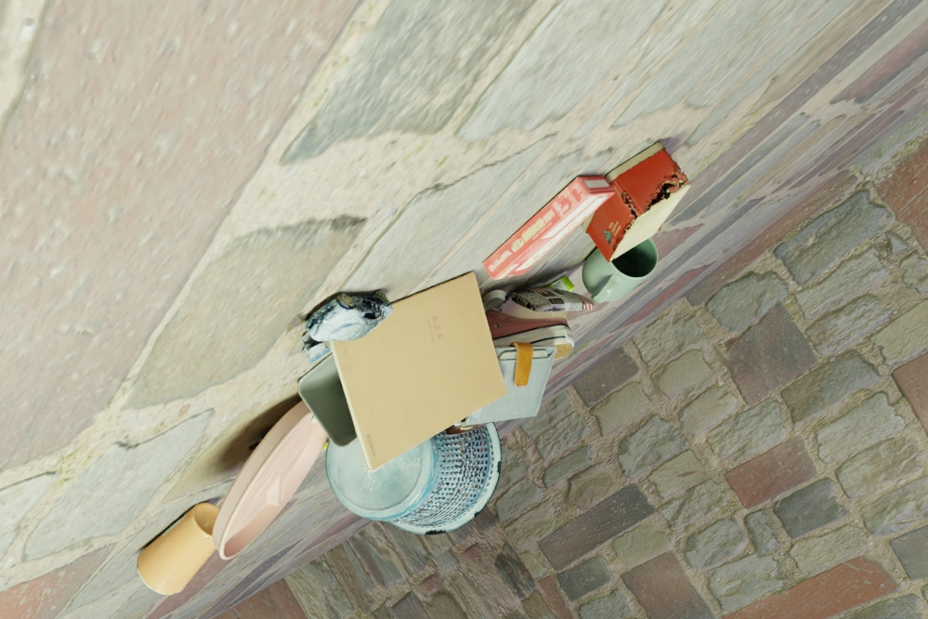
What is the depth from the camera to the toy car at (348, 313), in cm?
79.2
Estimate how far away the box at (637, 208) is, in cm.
103.1
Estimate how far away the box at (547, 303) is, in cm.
122.7
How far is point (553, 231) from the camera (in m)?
0.94
